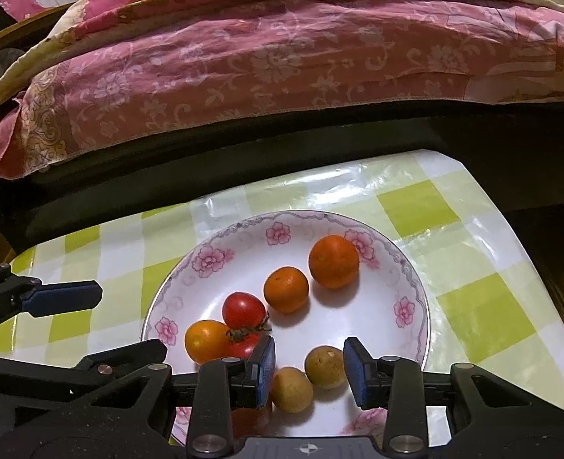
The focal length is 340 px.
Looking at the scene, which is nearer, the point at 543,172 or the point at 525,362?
the point at 525,362

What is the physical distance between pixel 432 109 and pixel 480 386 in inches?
11.96

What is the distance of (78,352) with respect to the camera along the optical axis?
246 millimetres

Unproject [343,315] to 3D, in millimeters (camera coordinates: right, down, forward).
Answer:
(41, 58, 219)

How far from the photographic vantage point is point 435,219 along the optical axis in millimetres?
264

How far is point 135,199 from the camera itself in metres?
0.347

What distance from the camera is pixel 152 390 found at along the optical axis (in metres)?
0.073

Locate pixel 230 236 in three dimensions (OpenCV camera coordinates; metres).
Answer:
(-0.041, 0.005, 0.262)

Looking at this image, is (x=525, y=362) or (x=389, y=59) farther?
(x=389, y=59)

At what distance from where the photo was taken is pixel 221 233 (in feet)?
0.860

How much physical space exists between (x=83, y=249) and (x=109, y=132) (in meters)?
0.130

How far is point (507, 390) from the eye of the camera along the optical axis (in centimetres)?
6.2

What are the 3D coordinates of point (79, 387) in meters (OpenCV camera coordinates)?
(-0.080, 0.058, 0.103)

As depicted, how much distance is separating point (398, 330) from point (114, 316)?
235 millimetres

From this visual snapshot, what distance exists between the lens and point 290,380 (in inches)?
6.73

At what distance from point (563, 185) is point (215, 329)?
0.484 m

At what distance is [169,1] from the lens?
27.2 cm

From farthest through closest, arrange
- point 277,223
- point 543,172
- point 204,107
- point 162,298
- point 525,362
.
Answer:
point 543,172 > point 204,107 > point 277,223 > point 162,298 > point 525,362

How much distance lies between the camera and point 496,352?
0.175 meters

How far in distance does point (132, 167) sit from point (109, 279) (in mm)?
119

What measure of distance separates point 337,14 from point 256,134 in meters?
0.142

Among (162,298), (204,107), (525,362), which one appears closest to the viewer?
(525,362)

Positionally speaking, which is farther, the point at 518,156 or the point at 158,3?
the point at 518,156
